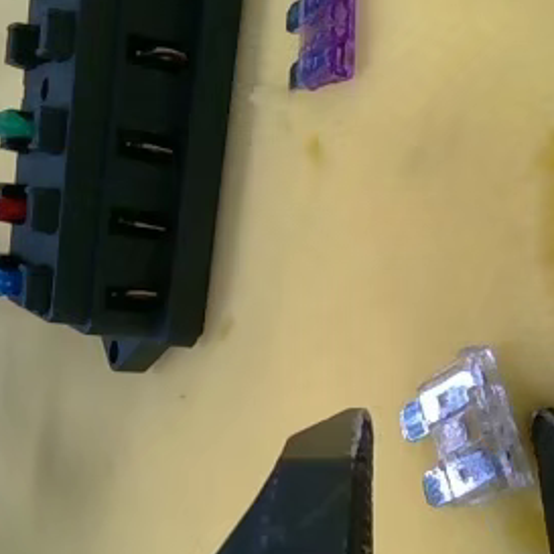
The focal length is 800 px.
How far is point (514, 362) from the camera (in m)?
0.103
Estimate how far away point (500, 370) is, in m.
0.104
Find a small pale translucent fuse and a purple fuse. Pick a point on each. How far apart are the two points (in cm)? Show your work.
Small pale translucent fuse: at (461, 412), depth ≈ 10.3 cm
Purple fuse: at (323, 17), depth ≈ 12.9 cm
Gap in the image plane ≈ 6.6 cm
Depth gap = 12.9 − 10.3 = 2.6 cm
Straight-line distance = √(gap in the image plane² + depth gap²) = √(6.6² + 2.6²) = 7.1 cm
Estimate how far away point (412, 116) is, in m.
0.117
